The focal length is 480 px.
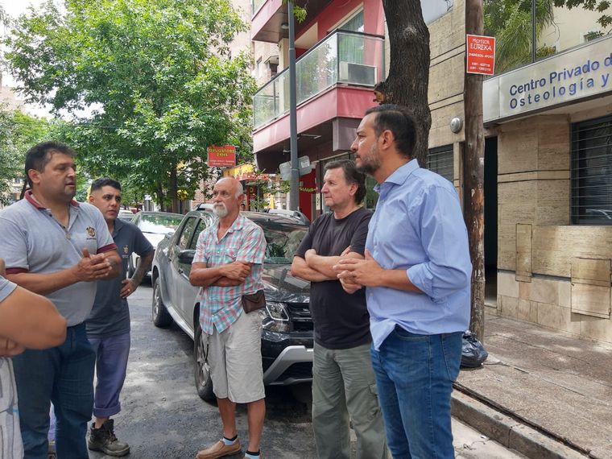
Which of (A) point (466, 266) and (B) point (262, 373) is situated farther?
(B) point (262, 373)

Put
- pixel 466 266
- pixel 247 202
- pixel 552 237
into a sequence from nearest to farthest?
pixel 466 266 < pixel 552 237 < pixel 247 202

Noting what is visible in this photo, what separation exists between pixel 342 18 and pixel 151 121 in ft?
23.5

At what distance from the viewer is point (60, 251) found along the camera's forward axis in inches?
104

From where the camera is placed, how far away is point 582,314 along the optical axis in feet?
20.5

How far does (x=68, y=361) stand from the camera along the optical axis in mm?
2703

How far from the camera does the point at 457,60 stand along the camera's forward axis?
8.09 m

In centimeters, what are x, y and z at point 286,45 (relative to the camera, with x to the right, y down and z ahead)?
(-67, -622, 1634)

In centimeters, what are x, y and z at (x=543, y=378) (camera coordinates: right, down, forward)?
(235, 147, 477)

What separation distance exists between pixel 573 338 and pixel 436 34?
5.55m

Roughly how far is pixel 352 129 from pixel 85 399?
8.67 meters

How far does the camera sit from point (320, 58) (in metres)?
10.8

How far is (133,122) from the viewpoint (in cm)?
1625

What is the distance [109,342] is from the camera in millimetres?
3598

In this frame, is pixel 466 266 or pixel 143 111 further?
pixel 143 111

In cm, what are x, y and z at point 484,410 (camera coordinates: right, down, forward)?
(148, 150, 402)

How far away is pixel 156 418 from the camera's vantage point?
412 cm

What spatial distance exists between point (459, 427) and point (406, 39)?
3.67 m

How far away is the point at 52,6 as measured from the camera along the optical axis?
1864 centimetres

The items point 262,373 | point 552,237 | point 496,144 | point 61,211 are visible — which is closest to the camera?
point 61,211

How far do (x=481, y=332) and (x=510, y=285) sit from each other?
7.69ft

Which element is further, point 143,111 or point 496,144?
point 143,111

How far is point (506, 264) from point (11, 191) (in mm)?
23748
